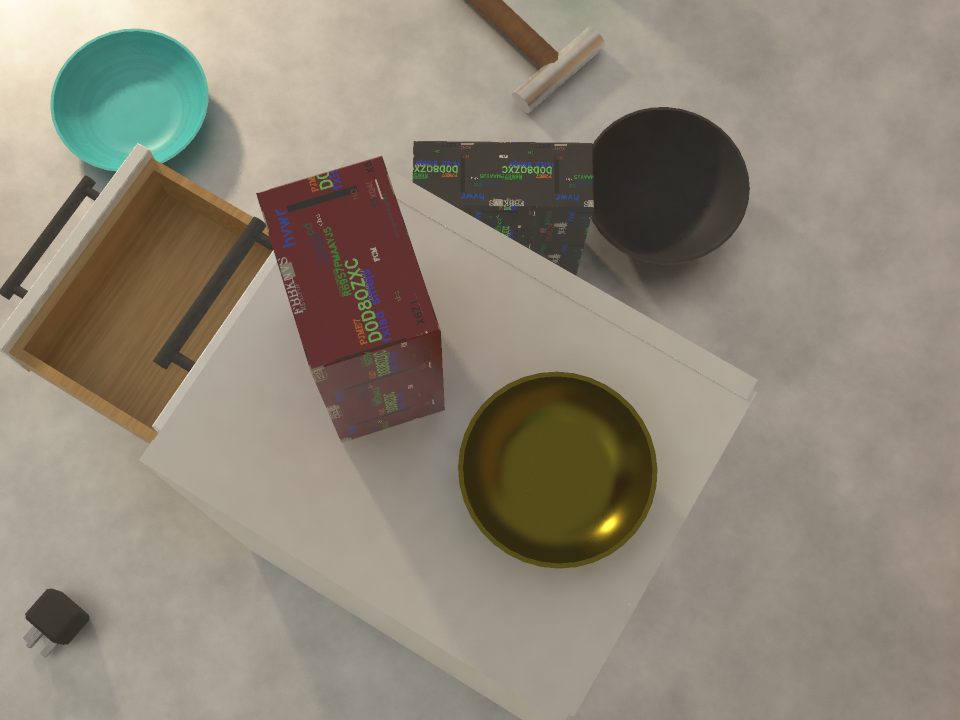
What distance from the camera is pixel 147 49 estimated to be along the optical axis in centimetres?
135.9

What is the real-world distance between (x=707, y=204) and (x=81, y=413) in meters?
0.657

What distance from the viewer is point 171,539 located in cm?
124.4

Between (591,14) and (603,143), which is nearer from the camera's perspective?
(603,143)

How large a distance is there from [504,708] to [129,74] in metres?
0.750

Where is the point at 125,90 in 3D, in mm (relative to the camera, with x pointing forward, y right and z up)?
(1362, -370, 281)

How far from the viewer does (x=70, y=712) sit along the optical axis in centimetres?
120.0

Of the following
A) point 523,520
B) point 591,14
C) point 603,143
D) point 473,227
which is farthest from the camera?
point 591,14

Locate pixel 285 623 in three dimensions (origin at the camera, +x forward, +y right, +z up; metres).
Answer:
(1.224, -0.182, -0.247)

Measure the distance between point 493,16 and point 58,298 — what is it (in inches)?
22.47

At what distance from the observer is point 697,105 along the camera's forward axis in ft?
4.500

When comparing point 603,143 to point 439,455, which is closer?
point 439,455

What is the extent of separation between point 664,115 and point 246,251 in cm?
56.1

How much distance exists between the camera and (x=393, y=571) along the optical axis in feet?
2.612

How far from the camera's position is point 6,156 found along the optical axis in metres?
1.345

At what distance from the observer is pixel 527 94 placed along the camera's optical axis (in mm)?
1343

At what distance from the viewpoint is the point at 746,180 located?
1.282 meters
